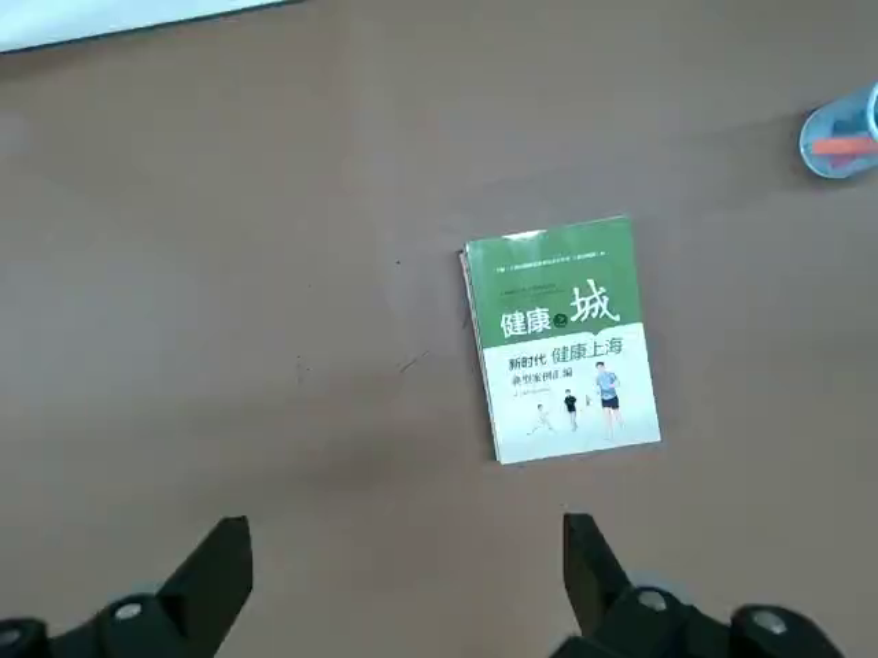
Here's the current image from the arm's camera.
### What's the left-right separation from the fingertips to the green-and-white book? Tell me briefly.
Maybe 13.6 cm right.

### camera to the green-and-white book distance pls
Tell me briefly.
About 56.0 cm from the camera.

